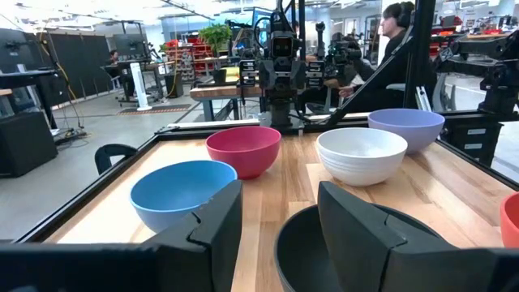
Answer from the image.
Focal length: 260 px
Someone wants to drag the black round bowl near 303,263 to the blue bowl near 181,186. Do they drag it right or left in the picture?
Left
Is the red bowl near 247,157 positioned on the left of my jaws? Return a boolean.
True
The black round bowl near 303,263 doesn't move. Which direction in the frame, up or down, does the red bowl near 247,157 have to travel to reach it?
Down
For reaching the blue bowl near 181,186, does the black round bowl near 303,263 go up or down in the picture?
Up
